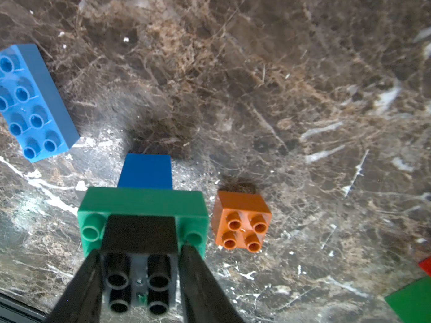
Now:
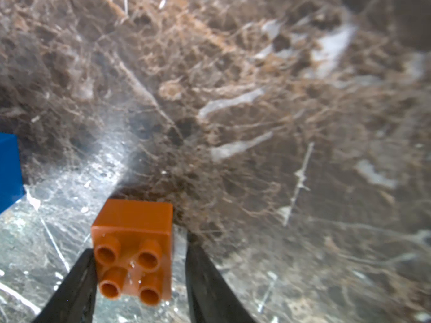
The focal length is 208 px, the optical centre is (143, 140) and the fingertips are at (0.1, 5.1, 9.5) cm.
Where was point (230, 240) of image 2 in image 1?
[309, 208]
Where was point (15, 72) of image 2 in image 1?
[177, 116]
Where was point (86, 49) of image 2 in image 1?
[231, 102]
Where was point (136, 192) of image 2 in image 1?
[251, 184]
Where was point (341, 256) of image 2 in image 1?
[377, 211]
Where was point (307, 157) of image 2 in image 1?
[364, 157]
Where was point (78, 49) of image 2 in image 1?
[226, 101]
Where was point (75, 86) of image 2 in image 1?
[219, 123]
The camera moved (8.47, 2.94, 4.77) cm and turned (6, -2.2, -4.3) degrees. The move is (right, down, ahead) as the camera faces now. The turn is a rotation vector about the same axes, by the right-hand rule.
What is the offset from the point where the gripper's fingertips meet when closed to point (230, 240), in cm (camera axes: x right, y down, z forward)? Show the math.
Match in image 1: (309, 208)
Lens distortion: small
Without the rotation = (309, 208) rotated by (-6, 2.2, 4.3) degrees = (324, 250)
Disparity in x = 324 - 230 = 94 px
Pixels from centre = 324 - 143 = 181 px
Depth = (focal length * move right - pixels from centre * move ahead) / disparity = (208 * 8.47 - 181 * 4.77) / 94 = (1761.76 - 863.37) / 94 = 898.39 / 94 = 9.6 cm
Right of the camera ≈ 4.0 cm
Down from the camera ≈ 4.3 cm
Offset = (right, down, depth) - fingertips = (4.0, 4.3, 9.6) - (0.1, 5.1, 9.5) = (3.9, -0.8, 0.1) cm
Between the fingers? maybe
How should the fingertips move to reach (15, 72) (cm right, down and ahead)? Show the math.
Match in image 1: (177, 116)
Lens distortion: small
Without the rotation = (177, 116) rotated by (-6, 2.2, 4.3) degrees = (186, 141)
Disparity in x = 186 - 15 = 171 px
Pixels from centre = 186 - 143 = 43 px
Depth = (focal length * move right - pixels from centre * move ahead) / disparity = (208 * 8.47 - 43 * 4.77) / 171 = (1761.76 - 205.11) / 171 = 1556.65 / 171 = 9.1 cm
Right of the camera ≈ -5.6 cm
Down from the camera ≈ -2.8 cm
Offset = (right, down, depth) - fingertips = (-5.6, -2.8, 9.1) - (0.1, 5.1, 9.5) = (-5.7, -7.9, -0.4) cm
Between the fingers? no
